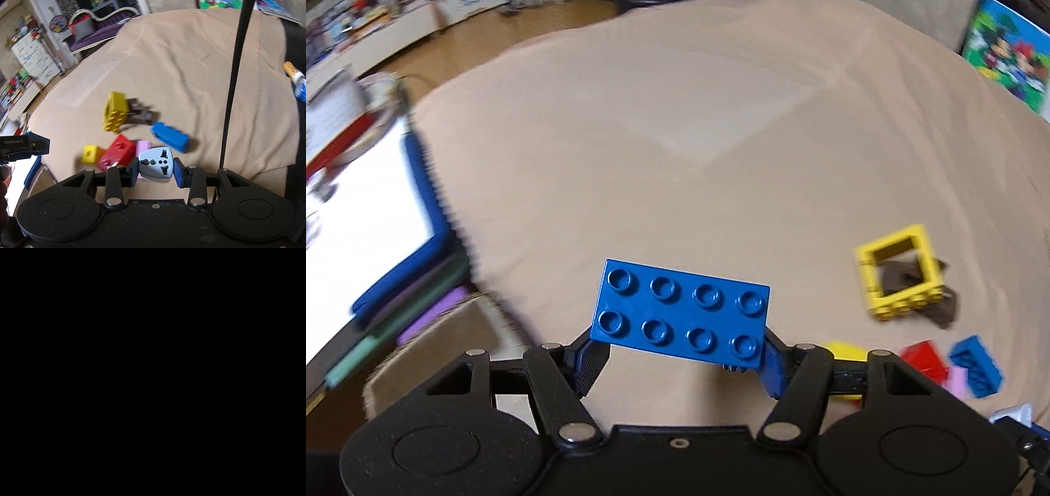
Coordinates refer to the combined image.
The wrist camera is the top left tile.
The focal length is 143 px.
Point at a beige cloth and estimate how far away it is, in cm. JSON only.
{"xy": [181, 72], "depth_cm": 34.3}
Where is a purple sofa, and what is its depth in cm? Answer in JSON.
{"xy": [99, 32], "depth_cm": 145.5}
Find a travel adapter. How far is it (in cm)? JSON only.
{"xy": [156, 164], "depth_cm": 12.7}
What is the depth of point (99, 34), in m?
1.415
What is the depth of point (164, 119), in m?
0.278
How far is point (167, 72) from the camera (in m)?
0.355
